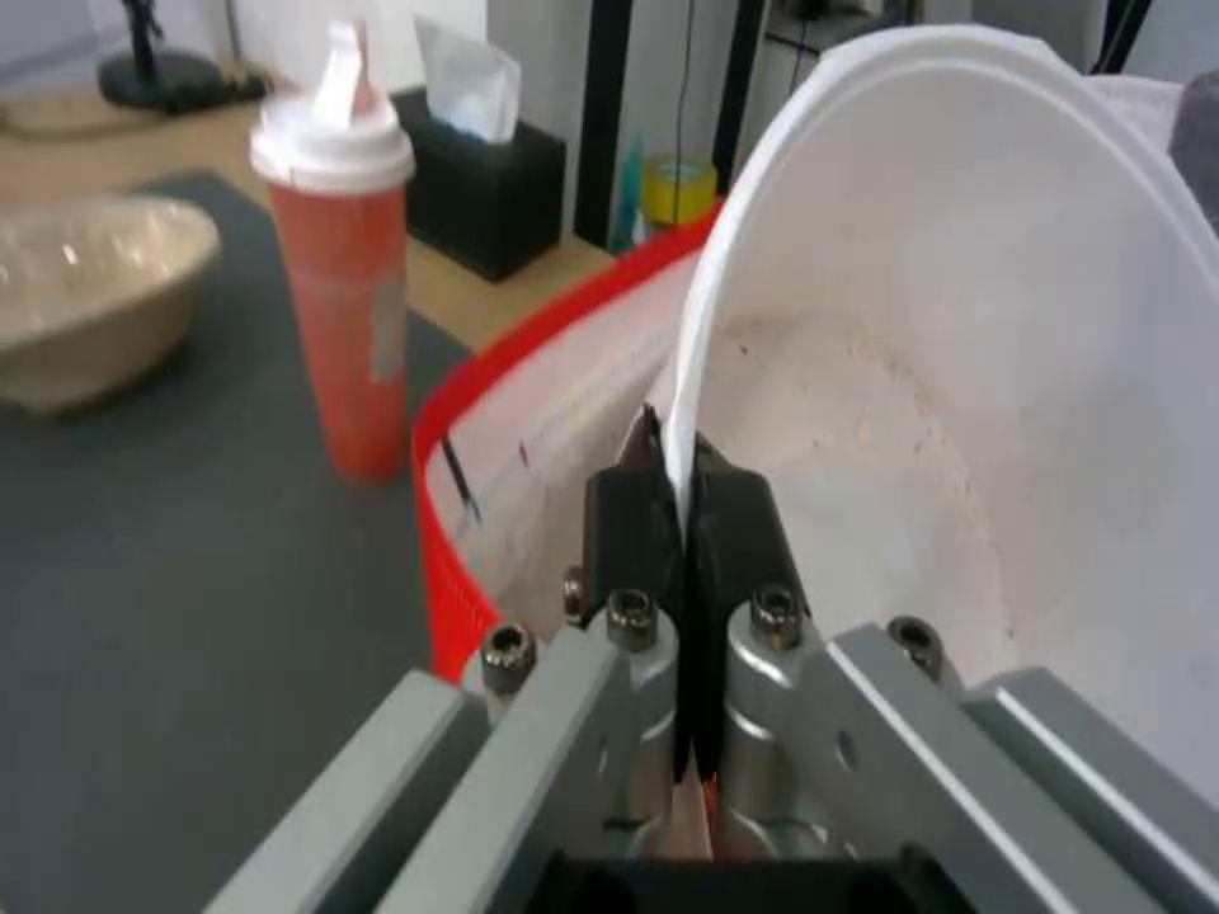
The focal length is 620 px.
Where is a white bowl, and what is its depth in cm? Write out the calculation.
Position in the image: (99, 274)
Endpoints: (109, 198), (109, 392)
Size in the image = 392 - 198 = 194 px
Actual size ~ 14.6 cm
Depth = focal length * actual size / size in the image = 620 * 14.6 / 194 = 46.7 cm
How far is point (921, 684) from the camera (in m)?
0.073
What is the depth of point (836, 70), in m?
0.141
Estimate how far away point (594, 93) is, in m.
0.838
